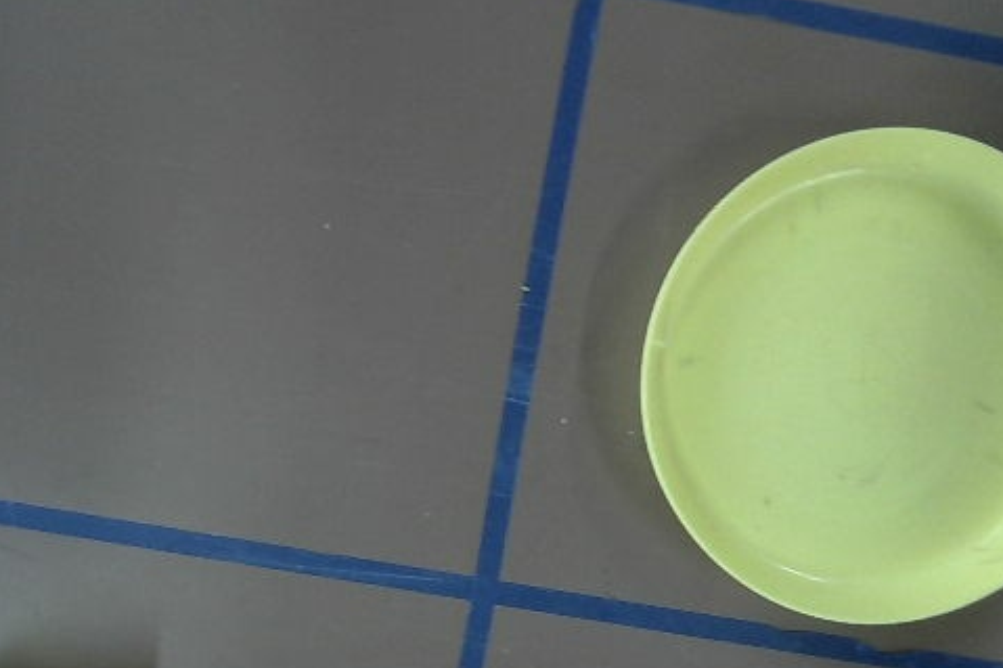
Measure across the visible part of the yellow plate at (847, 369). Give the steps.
True span ≈ 18.3 cm
Opposite edges: (844, 135), (844, 620)
Span in the image = 620 - 135 = 485 px
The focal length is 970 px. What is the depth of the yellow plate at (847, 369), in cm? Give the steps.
Depth = focal length · true span / span in the image = 970 · 18.3 / 485 = 36.6 cm
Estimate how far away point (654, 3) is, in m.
0.359
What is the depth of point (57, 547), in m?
0.380
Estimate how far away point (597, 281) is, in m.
0.370
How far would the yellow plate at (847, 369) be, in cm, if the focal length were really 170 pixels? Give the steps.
Depth = focal length · true span / span in the image = 170 · 18.3 / 485 = 6.4 cm
